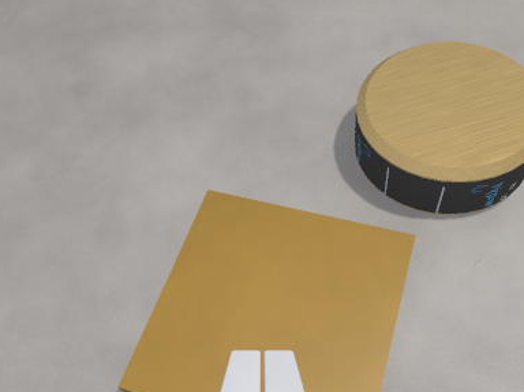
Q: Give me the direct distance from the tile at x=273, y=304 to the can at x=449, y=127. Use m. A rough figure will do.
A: 0.11 m.
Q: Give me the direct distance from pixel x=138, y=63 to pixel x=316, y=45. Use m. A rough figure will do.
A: 0.11 m.
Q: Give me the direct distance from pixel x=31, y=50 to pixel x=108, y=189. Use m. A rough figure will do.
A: 0.14 m.
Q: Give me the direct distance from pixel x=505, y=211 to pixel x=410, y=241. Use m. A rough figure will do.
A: 0.05 m.
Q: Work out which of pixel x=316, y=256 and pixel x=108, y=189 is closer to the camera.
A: Pixel x=316, y=256.
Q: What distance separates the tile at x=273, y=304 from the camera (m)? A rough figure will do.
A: 0.23 m.
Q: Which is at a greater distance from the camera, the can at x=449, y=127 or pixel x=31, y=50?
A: Pixel x=31, y=50.
